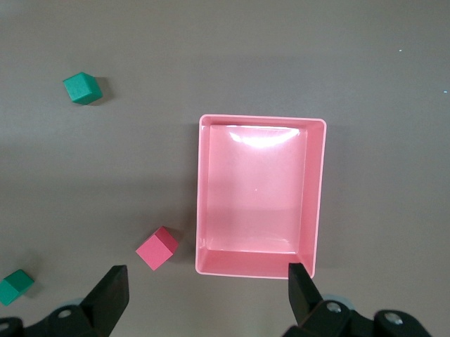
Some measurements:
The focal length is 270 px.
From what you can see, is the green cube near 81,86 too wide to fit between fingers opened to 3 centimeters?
yes

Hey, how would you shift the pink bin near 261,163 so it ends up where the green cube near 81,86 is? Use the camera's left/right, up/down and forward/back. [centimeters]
38.4 centimeters left, then 16.1 centimeters up, then 5.2 centimeters back

